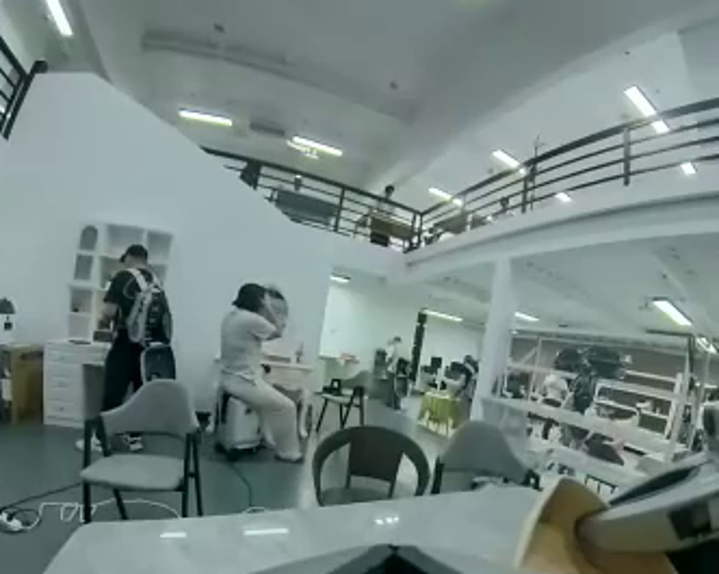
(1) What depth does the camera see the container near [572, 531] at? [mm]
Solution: 148 millimeters
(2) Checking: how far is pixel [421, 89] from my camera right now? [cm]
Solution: 574.5 centimeters
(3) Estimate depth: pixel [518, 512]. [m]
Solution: 0.618 meters
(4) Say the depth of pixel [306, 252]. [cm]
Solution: 379.4 centimeters
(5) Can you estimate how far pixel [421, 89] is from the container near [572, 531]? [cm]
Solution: 677.2 centimeters
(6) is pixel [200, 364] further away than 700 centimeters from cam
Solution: nope
